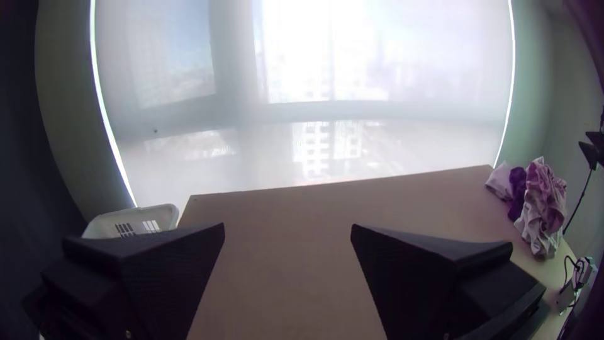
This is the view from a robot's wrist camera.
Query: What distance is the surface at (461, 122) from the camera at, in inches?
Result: Depth: 27.5 in.
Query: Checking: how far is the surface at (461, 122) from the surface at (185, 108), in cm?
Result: Close to 108.7 cm.
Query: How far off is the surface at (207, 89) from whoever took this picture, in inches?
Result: 23.8 in, roughly.
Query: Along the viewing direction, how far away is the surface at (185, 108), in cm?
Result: Estimated at 62.5 cm.
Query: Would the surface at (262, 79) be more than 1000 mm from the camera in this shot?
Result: nope
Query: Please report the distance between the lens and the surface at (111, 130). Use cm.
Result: Estimated at 62.5 cm.
